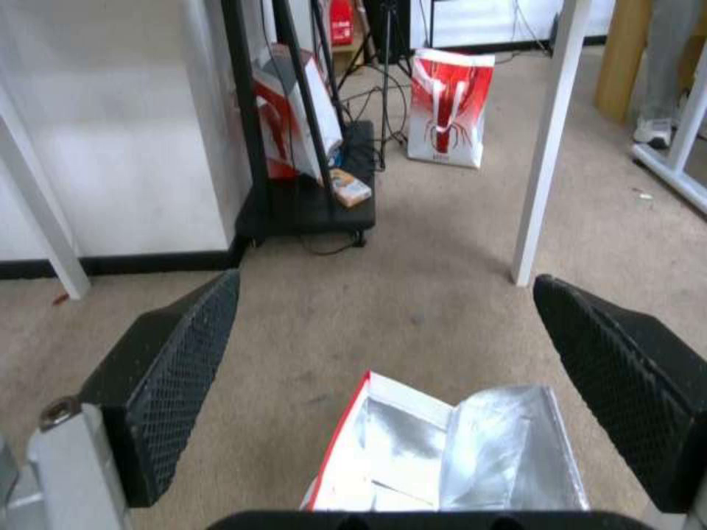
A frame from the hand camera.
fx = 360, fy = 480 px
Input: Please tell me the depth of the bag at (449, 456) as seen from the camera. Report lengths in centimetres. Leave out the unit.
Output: 38.1
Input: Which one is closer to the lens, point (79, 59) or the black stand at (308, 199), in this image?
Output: point (79, 59)
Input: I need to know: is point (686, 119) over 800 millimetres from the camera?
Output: yes
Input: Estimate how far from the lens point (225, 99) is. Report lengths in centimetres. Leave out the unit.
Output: 101.6
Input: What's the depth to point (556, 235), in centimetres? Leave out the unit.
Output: 107.0
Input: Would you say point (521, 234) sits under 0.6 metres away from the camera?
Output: no
